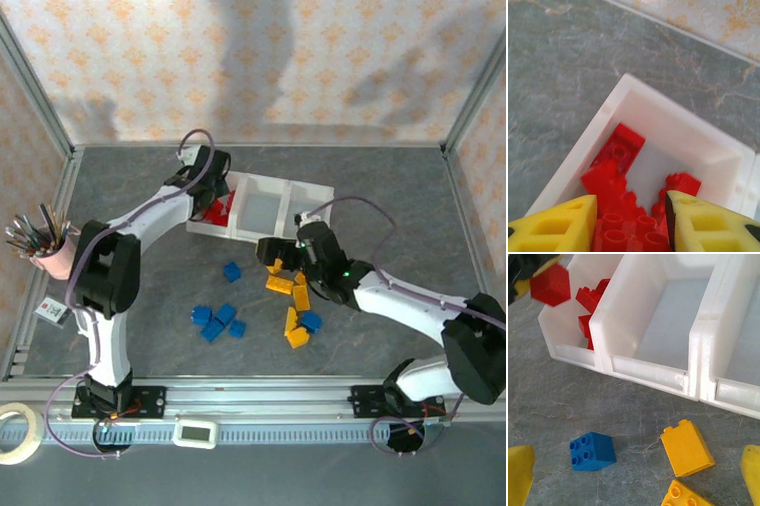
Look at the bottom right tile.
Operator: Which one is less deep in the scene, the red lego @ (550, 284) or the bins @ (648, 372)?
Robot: red lego
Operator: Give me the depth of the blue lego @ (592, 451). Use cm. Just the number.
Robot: 21.3
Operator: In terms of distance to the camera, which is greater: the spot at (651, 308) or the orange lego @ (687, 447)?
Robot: spot at (651, 308)
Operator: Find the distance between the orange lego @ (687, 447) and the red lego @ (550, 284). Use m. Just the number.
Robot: 0.183
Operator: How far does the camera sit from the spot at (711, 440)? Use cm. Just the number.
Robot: 19.9
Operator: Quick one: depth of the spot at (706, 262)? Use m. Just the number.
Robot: 0.247
